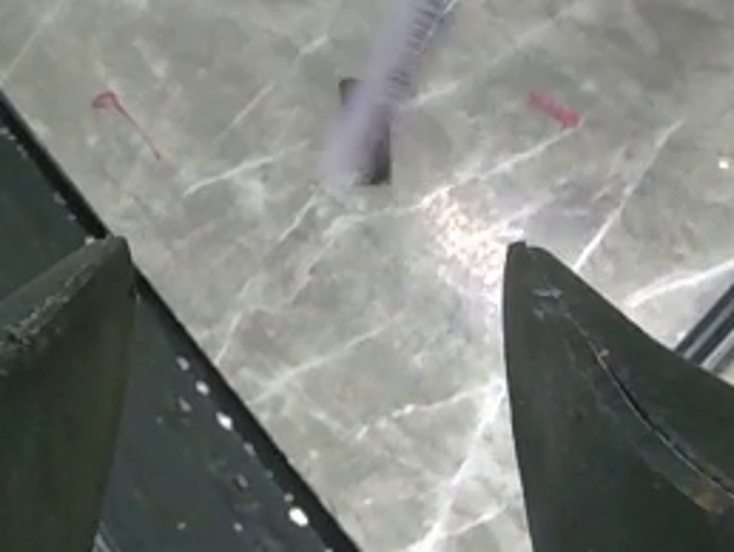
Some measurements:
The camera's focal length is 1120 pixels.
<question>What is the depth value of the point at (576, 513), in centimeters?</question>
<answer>10.3</answer>
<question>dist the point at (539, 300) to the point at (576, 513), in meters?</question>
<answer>0.026</answer>
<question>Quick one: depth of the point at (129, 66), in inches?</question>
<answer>15.3</answer>
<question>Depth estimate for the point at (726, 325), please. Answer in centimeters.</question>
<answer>27.0</answer>
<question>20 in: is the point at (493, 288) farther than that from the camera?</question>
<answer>Nope</answer>
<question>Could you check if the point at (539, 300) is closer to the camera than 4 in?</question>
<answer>Nope</answer>
